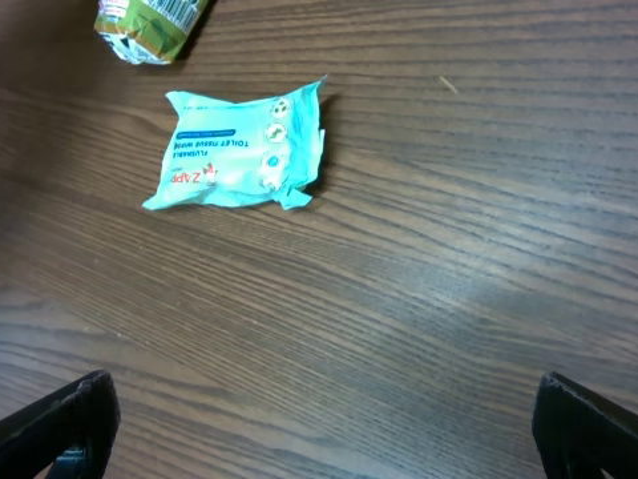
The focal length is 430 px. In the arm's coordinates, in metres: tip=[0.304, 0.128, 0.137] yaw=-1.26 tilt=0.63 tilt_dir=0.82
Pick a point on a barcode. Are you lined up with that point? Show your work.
Barcode: at (184, 20)
Spot straight below the gripper: (417, 332)
Offset right in the picture ≈ -0.152 m
Offset up in the picture ≈ 0.205 m
Picture right, in the arm's axes = (cos(yaw), sin(yaw)) = (cos(-1.26), sin(-1.26)) = (0.306, -0.952)
Picture up, in the arm's axes = (-sin(yaw), cos(yaw)) = (0.952, 0.306)
Move = offset right * picture right + offset up * picture up = -0.152 * (0.306, -0.952) + 0.205 * (0.952, 0.306) = (0.149, 0.207) m
Goal = tip + move = (0.304, 0.128) + (0.149, 0.207) = (0.453, 0.335) m
Distance to move = sqrt(0.149^2 + 0.207^2) = 0.255 m
Lined up (within 0.02 m)? 0.255 >= 0.02, so no
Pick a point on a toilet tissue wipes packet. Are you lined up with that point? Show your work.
Toilet tissue wipes packet: at (245, 148)
Spot straight below the gripper: (417, 332)
Offset right in the picture ≈ -0.094 m
Offset up in the picture ≈ 0.104 m
Picture right, in the arm's axes = (cos(yaw), sin(yaw)) = (cos(-1.26), sin(-1.26)) = (0.306, -0.952)
Picture up, in the arm's axes = (-sin(yaw), cos(yaw)) = (0.952, 0.306)
Move = offset right * picture right + offset up * picture up = -0.094 * (0.306, -0.952) + 0.104 * (0.952, 0.306) = (0.070, 0.121) m
Goal = tip + move = (0.304, 0.128) + (0.070, 0.121) = (0.374, 0.249) m
Distance to move = sqrt(0.070^2 + 0.121^2) = 0.140 m
Lined up (within 0.02 m)? 0.140 >= 0.02, so no
